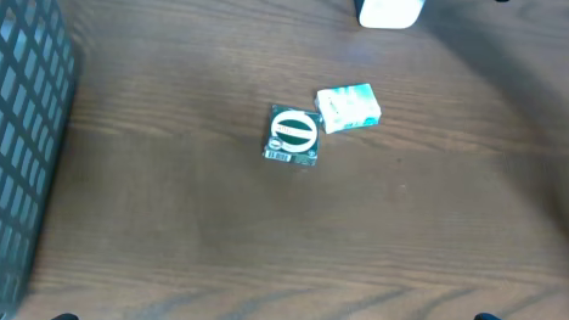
(1) Please estimate the real-world length of the teal-and-white box seen at x=348, y=106, taking its longest visible dimension. In metres, please. No need to be exact. Leave out the unit.
Solution: 0.08
(2) Across, is the teal-and-white box seen at x=348, y=106 bigger than 0.1 m? Answer yes or no.
Solution: No
